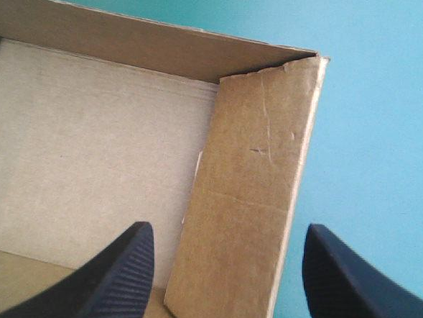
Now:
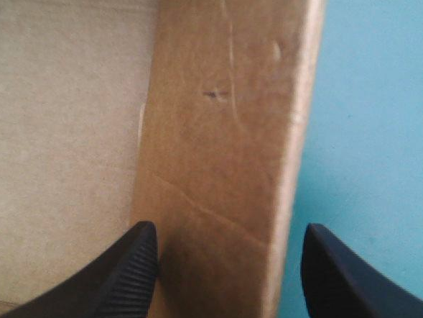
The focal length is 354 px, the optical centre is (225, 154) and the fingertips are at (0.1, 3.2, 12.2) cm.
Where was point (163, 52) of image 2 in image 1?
[220, 124]
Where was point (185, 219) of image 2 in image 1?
[236, 210]
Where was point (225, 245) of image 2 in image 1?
[264, 216]
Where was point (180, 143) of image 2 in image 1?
[233, 173]
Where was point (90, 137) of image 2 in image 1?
[167, 171]
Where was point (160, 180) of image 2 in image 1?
[215, 193]
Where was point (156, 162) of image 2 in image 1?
[212, 184]
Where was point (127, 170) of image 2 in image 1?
[187, 193]
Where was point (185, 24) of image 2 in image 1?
[238, 113]
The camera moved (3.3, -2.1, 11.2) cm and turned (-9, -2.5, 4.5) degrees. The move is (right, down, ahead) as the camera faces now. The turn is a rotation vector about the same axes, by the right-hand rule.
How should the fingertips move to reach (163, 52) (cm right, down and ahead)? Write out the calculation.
In image 1: (220, 124)
Lens distortion: small
Corrected for the turn = (220, 124) rotated by (9, 2.5, -4.5) degrees = (231, 67)
Disparity in x = 231 − 163 = 68 px
Pixels from centre = 231 − 225 = 6 px
Depth = (focal length × move right − pixels from centre × move ahead) / disparity = (354 × 3.3 − 6 × 11.2) / 68 = (1168.2 − 67.2) / 68 = 1101 / 68 = 16.2 cm
Right of the camera = (x − centre x) × depth / focal length = (163 − 225) × 16.2 / 354 = -2.8 cm
Down from the camera = (y − centre y) × depth / focal length = (52 − 154) × 16.2 / 354 = -4.7 cm
Offset = (right, down, depth) − fingertips = (-2.8, -4.7, 16.2) − (0.1, 3.2, 12.2) = (-2.9, -7.9, 4.0) cm
Would the fingertips close on that exact spot? no
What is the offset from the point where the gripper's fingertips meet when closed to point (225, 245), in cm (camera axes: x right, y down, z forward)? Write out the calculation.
In image 1: (264, 216)
Lens distortion: small
Corrected for the turn = (264, 216) rotated by (9, 2.5, -4.5) degrees = (282, 156)
Disparity in y = 156 − 245 = -89 px
Pixels from centre = 156 − 154 = 2 px
Depth = (focal length × move down − pixels from centre × move ahead) / disparity = (354 × (-2.1) − 2 × 11.2) / (-89) = (-743.4 − 22.4) / (-89) = -765.8 / (-89) = 8.6 cm
Right of the camera = (x − centre x) × depth / focal length = (225 − 225) × 8.6 / 354 = 0.0 cm
Down from the camera = (y − centre y) × depth / focal length = (245 − 154) × 8.6 / 354 = 2.2 cm
Offset = (right, down, depth) − fingertips = (0.0, 2.2, 8.6) − (0.1, 3.2, 12.2) = (-0.1, -1.0, -3.6) cm
Would the fingertips close on that exact spot? no
